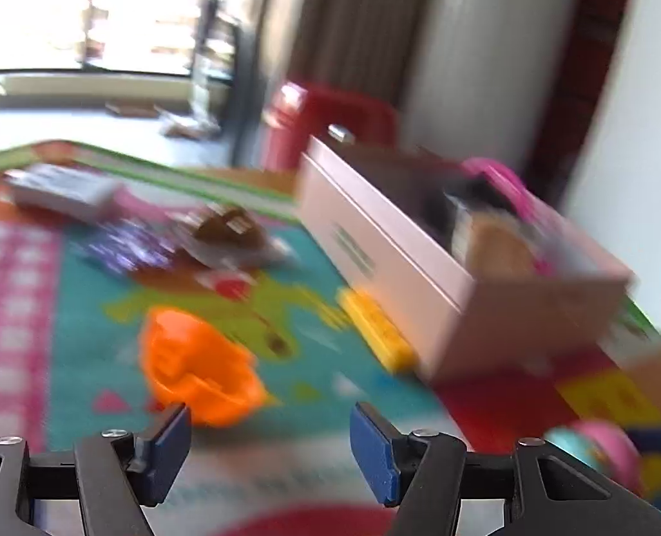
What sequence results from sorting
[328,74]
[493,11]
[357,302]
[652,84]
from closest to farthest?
[357,302] → [652,84] → [493,11] → [328,74]

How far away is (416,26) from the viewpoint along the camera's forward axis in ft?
3.623

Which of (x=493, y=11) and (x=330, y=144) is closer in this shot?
(x=330, y=144)

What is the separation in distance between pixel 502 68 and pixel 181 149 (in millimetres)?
1572

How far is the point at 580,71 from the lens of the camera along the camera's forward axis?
3.480 ft

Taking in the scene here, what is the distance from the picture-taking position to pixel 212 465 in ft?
0.568

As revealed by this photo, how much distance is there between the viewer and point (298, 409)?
21.3 centimetres

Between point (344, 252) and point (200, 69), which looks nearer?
point (344, 252)

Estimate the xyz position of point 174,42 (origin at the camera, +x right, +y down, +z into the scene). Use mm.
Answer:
(-903, -1383, 2605)

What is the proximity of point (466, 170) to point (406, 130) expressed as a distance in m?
0.761

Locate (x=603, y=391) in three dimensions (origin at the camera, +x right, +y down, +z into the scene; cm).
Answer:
(19.5, 8.2, 29.4)

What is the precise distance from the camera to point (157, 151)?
6.721ft

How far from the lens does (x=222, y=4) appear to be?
2.067 meters

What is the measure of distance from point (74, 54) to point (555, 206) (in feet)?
8.715

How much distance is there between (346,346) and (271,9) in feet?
4.453

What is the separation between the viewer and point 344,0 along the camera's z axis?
104.1 centimetres

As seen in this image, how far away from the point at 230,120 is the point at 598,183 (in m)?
1.196

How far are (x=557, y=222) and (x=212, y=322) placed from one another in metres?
0.300

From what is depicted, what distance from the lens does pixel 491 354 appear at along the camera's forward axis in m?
0.261

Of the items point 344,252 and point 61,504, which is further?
point 344,252

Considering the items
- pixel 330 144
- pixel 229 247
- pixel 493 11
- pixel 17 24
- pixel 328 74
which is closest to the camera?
pixel 229 247

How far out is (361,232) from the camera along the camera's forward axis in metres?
0.301

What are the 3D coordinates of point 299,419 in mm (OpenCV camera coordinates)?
(-13, 67, 208)
